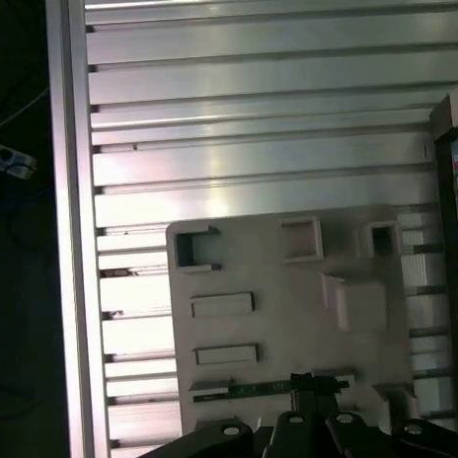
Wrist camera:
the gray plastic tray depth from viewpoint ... 36.2 centimeters
